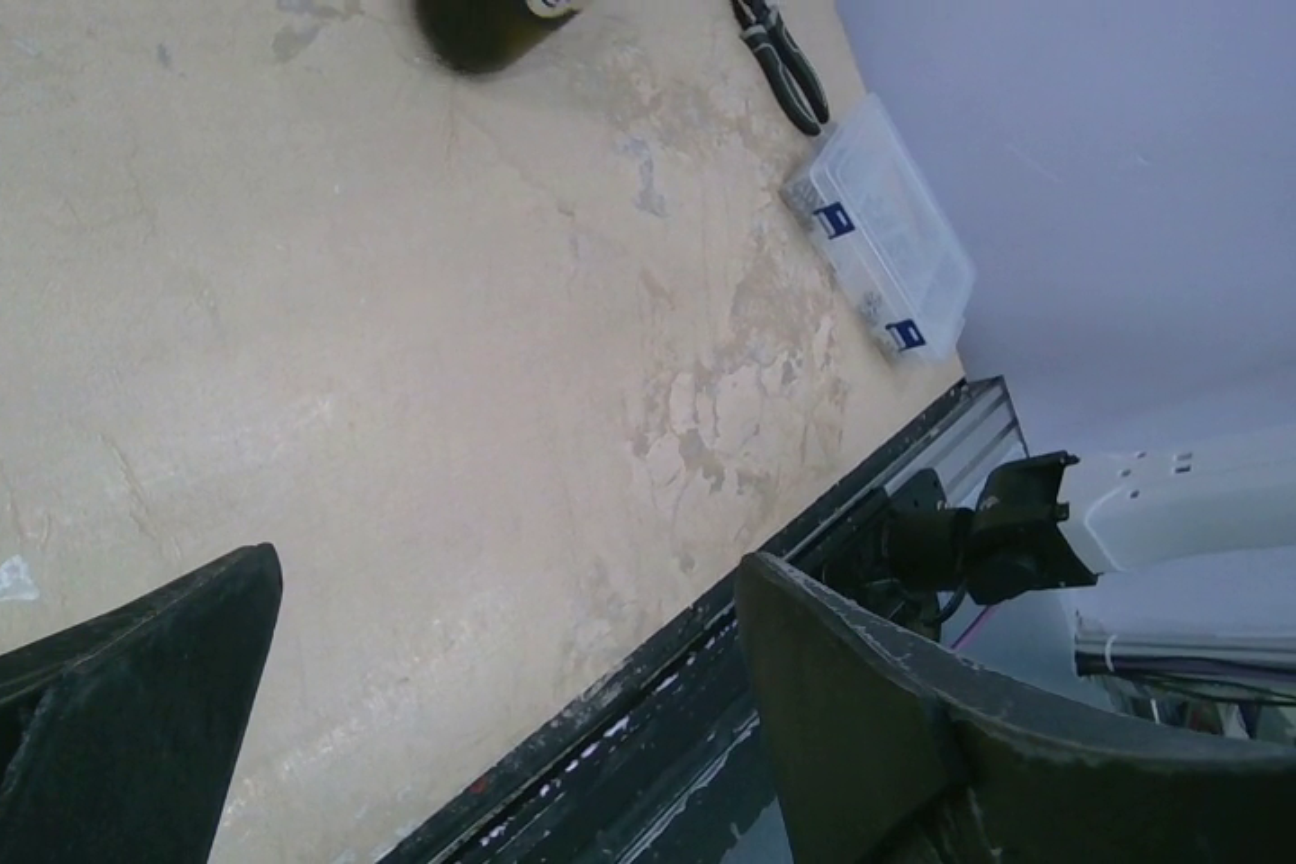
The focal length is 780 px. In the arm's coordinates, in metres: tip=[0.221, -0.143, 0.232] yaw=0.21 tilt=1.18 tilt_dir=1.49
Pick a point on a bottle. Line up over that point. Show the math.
Bottle: at (485, 35)
Going straight down, the gripper lands at: (219, 598)
Gap right in the image ≈ 0.099 m
Gap up in the image ≈ 0.309 m
Image right, in the arm's axes = (cos(yaw), sin(yaw)) = (cos(0.21), sin(0.21)) = (0.978, 0.208)
Image up, in the arm's axes = (-sin(yaw), cos(yaw)) = (-0.208, 0.978)
Move = gap right × image right + gap up × image up = 0.099 × (0.978, 0.208) + 0.309 × (-0.208, 0.978) = (0.033, 0.323) m
New position = tip + move = (0.221, -0.143) + (0.033, 0.323) = (0.254, 0.180) m
Length of the move = √(0.033² + 0.323²) = 0.325 m
Already lined up (within 0.02 m)? 0.325 ≥ 0.02, so no
